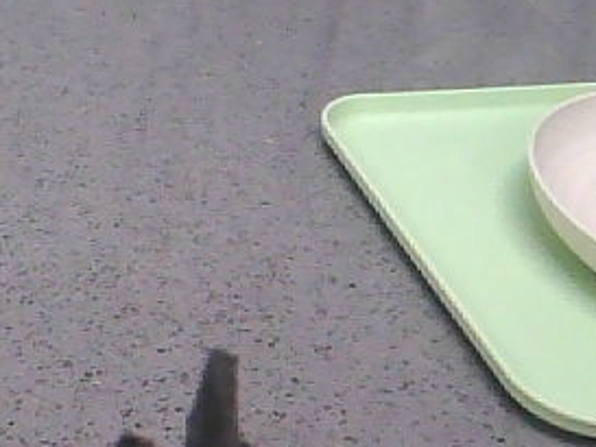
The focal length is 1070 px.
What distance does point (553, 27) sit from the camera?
2.516 feet

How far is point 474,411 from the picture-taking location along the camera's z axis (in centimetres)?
40.6

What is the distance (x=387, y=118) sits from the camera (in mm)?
603

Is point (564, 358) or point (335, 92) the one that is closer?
point (564, 358)

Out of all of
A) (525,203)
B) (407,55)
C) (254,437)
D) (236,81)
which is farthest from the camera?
(407,55)

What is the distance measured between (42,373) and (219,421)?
287mm

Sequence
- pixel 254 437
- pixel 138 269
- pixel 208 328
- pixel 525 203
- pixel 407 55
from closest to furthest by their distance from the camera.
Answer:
pixel 254 437 < pixel 208 328 < pixel 138 269 < pixel 525 203 < pixel 407 55

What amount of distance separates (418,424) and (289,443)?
0.166 ft

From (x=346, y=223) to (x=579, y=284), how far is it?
107mm

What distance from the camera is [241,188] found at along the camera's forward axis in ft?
1.724

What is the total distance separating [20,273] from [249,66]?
0.256 m

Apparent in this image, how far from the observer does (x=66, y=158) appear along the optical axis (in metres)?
0.532

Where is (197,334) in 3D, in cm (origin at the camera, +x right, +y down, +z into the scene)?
(-4.0, 4.4, 42.3)

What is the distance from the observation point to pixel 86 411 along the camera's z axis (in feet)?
1.236

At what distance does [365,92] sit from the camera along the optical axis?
64.0 cm

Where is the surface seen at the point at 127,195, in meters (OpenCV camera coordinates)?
(-0.082, -0.014, 0.509)

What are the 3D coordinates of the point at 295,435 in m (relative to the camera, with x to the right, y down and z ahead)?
(-0.001, 0.076, 0.381)

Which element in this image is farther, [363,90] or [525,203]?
[363,90]

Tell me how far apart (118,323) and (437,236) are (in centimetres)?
16.3

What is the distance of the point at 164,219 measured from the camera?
49.4 cm

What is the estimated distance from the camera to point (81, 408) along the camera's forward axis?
0.378 metres

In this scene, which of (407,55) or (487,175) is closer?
(487,175)

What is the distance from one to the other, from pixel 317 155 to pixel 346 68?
122 mm
